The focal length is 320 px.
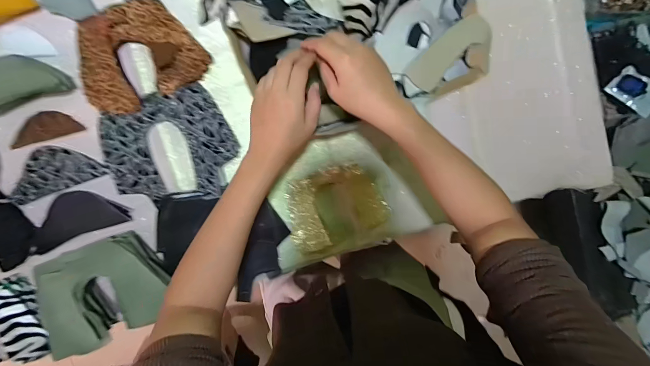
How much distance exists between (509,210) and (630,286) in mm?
675

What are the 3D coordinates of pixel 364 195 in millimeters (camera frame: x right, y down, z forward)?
(68, 21, 550)

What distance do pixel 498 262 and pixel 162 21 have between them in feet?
1.802

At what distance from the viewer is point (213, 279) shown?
1.168ft

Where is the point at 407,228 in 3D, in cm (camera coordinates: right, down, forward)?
(14.7, 8.1, 56.2)

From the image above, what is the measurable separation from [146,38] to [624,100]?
0.918 m

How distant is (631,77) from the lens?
65.2cm

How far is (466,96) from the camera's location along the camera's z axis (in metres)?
0.562

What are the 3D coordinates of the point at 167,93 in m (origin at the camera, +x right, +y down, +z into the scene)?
(-0.244, -0.138, 0.488)

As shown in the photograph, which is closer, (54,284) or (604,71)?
(54,284)

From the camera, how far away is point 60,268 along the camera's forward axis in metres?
0.467

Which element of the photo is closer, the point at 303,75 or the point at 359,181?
the point at 303,75

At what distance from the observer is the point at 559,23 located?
55.6 cm

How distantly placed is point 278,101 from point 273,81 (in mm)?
25

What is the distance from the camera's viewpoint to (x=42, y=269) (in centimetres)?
47.2

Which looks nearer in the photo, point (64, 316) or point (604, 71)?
point (64, 316)

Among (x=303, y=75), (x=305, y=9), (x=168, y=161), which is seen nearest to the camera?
(x=303, y=75)

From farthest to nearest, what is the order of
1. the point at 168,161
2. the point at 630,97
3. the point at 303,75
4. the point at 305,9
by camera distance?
the point at 630,97, the point at 168,161, the point at 305,9, the point at 303,75

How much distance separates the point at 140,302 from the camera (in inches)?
18.80

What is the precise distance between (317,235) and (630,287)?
30.66 inches

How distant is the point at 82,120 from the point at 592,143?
2.889 ft

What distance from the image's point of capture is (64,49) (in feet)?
1.584

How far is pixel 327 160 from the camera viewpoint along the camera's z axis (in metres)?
0.547
